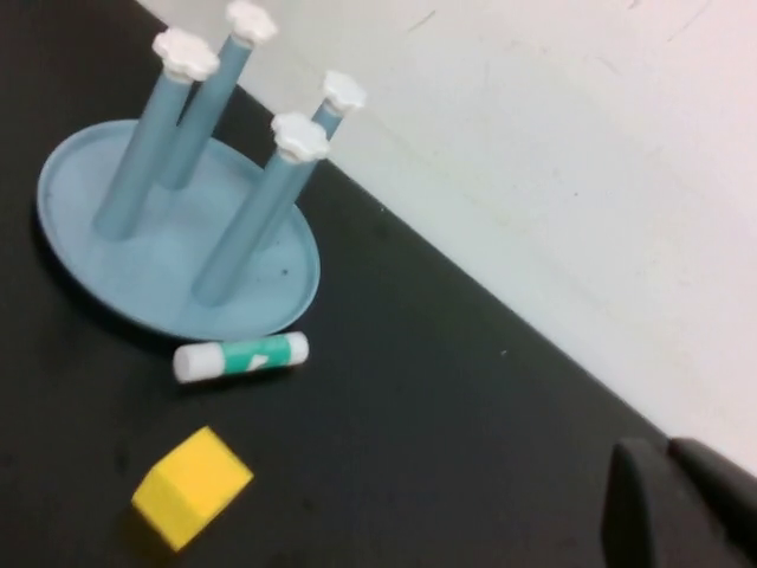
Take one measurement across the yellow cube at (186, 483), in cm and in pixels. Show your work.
Actual size ≈ 3.0 cm
Opposite edges: (163, 459), (215, 514)
Apparent size = √((215 − 163)² + (514 − 459)²) = 76 px
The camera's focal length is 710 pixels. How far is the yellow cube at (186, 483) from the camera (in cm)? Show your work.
Distance from the camera = focal length × actual size ÷ apparent size = 710 × 3.0 ÷ 76 = 28.0 cm
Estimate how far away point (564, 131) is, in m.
0.46
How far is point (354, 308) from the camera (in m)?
0.43
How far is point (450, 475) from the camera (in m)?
0.40
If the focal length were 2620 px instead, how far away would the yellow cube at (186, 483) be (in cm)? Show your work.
Distance from the camera = focal length × actual size ÷ apparent size = 2620 × 3.0 ÷ 76 = 103.4 cm
